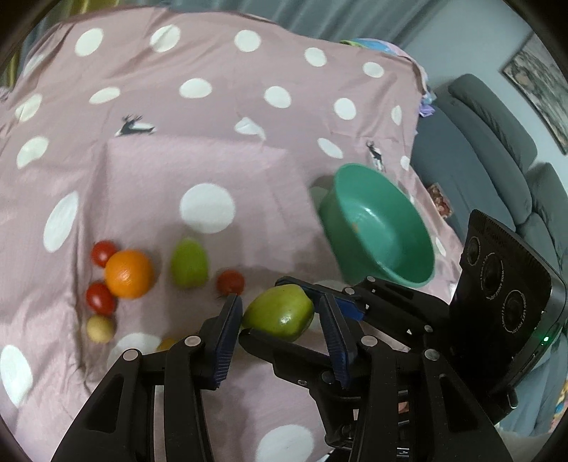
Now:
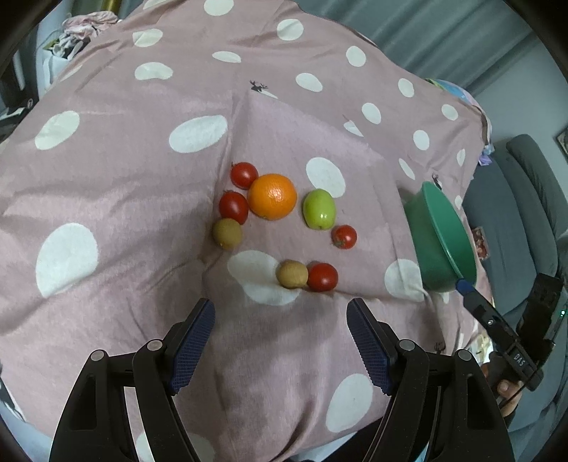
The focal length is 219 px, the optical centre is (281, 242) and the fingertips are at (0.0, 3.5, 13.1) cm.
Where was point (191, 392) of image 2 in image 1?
out of view
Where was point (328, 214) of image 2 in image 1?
[195, 270]
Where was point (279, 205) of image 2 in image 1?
[131, 288]
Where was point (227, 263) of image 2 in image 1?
[107, 358]
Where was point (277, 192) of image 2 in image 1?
[125, 275]
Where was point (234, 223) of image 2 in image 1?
[100, 318]
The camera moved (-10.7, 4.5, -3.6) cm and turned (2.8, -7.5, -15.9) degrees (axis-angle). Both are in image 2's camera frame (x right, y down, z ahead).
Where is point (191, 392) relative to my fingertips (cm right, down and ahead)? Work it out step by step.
Same point in image 1: out of view, so can't triangulate
Estimated depth ≈ 11.4 cm
Right of the camera ≈ -6.1 cm
Down from the camera ≈ 10.1 cm
From the fingertips = (right, down, depth) - fingertips = (-6.1, 10.1, 11.4) - (0.0, 3.5, 13.1) = (-6.1, 6.6, -1.7) cm
Is that point where the fingertips would close? no
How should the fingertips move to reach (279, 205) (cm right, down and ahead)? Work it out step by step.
Same point in image 1: (131, 288)
Lens distortion: too large to triangulate
Estimated depth ≈ 19.5 cm
Right of the camera = (x - centre x) * depth / focal length = (279 - 281) * 19.5 / 219 = -0.2 cm
Down from the camera = (y - centre y) * depth / focal length = (205 - 242) * 19.5 / 219 = -3.3 cm
From the fingertips = (right, down, depth) - fingertips = (-0.2, -3.3, 19.5) - (0.0, 3.5, 13.1) = (-0.2, -6.8, 6.4) cm
Is that point where the fingertips would close? no
